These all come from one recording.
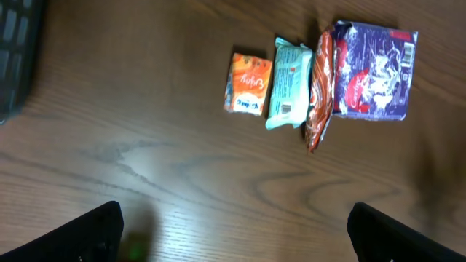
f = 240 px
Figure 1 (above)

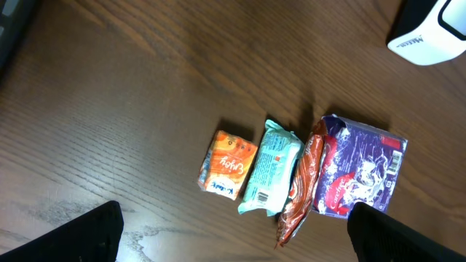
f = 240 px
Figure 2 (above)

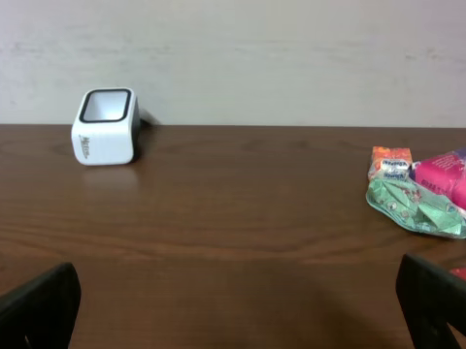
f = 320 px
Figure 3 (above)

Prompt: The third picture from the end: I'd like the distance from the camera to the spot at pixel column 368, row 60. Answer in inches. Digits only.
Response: 12.5

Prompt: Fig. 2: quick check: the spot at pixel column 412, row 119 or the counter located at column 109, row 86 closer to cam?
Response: counter located at column 109, row 86

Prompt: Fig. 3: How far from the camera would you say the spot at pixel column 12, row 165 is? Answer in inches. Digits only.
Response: 19.4

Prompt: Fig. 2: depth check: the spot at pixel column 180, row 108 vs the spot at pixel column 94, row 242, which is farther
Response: spot at pixel column 180, row 108

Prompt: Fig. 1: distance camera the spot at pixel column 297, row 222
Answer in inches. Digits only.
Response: 15.6

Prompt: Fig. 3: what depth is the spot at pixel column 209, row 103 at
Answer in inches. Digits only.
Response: 23.7

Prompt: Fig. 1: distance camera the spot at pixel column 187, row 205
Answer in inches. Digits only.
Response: 13.8

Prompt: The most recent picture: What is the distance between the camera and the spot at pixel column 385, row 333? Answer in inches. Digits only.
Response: 10.1

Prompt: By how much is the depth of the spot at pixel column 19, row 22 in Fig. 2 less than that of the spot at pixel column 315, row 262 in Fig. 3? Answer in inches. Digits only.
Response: 3.5

